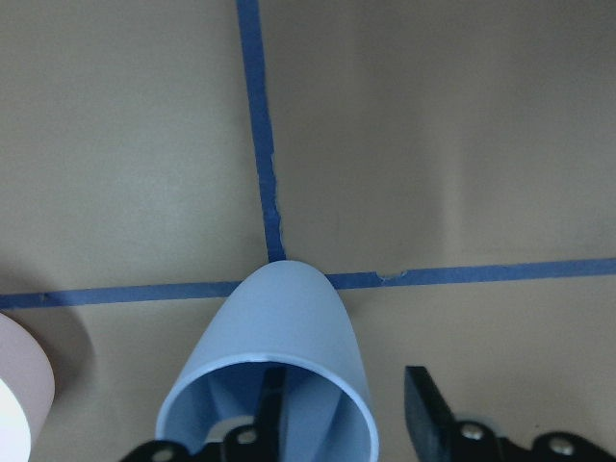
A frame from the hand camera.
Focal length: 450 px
Q: What's the distance to the surface at (78, 309) from the camera position?
A: About 26.0 cm.
Q: What is the Euclidean distance between the surface at (498, 117) and the surface at (538, 292)?
A: The distance is about 9.9 cm.
Q: Distance, the surface at (78, 309) to the surface at (191, 79)?
A: They're about 15.0 cm apart.
